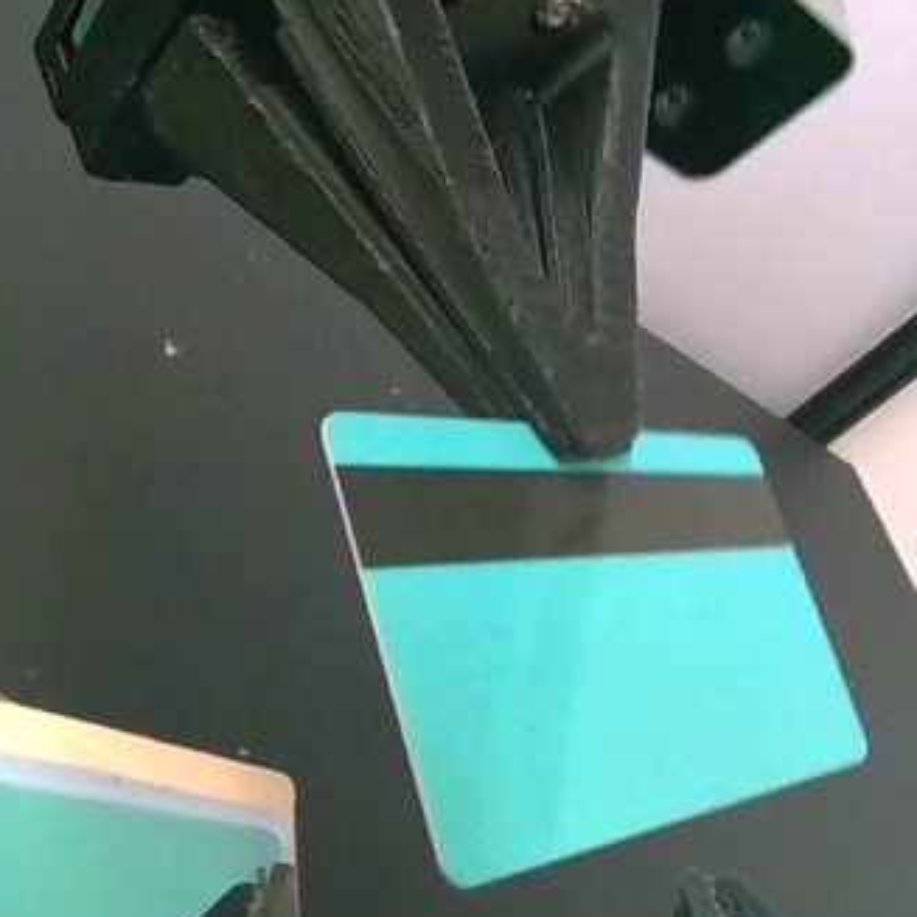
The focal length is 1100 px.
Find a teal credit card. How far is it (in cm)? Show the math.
Position in the image: (609, 657)
Opposite edges: (543, 446), (661, 829)
Span in pixels = √((661 − 543)² + (829 − 446)²) = 401 px
Real span ≈ 5.0 cm
Distance from the camera = focal length × real span ÷ span in pixels = 1100 × 5.0 ÷ 401 = 13.7 cm
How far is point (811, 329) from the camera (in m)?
0.837
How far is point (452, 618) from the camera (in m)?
0.122
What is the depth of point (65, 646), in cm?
28.6
